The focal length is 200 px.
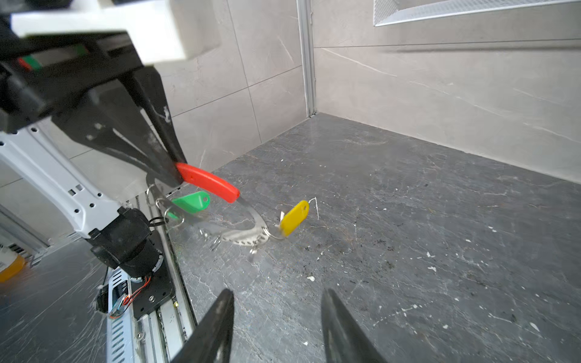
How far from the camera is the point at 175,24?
7.8 cm

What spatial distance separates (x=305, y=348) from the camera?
28.9 centimetres

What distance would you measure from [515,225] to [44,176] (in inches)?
29.67

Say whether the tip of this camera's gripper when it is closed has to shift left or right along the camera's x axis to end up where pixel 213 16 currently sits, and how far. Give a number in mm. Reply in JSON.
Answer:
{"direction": "left", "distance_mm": 30}

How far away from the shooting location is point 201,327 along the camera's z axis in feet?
0.226

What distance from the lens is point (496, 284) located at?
303 millimetres

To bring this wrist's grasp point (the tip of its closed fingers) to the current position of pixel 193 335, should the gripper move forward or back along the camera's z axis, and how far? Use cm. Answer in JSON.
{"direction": "back", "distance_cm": 3.0}

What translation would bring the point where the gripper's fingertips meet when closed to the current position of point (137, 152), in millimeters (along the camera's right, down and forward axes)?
(-107, -71, 63)

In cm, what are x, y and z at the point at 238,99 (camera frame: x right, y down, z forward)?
(-14.4, -28.0, 75.1)

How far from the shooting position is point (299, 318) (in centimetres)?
31.8

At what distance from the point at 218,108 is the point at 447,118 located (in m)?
0.695

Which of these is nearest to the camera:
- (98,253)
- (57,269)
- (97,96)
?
(97,96)

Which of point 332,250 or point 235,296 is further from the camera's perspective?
point 332,250

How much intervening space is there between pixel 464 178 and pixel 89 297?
84.1 centimetres

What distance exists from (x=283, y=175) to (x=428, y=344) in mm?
438

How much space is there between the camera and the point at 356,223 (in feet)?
1.405

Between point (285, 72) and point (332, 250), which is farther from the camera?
point (285, 72)

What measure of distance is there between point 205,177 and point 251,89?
68.4 centimetres

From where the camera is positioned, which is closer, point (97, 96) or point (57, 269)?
point (97, 96)

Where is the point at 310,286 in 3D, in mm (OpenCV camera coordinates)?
(57, 170, 351)

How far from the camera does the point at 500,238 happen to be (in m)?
0.350

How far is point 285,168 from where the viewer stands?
62.6 centimetres

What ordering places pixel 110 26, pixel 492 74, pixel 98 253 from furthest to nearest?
1. pixel 492 74
2. pixel 98 253
3. pixel 110 26

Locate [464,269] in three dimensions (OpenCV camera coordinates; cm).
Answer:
(29.9, 13.2, 32.5)

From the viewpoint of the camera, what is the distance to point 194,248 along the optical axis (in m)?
0.462

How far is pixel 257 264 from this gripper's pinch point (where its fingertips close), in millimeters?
326

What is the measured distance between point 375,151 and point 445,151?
0.168m
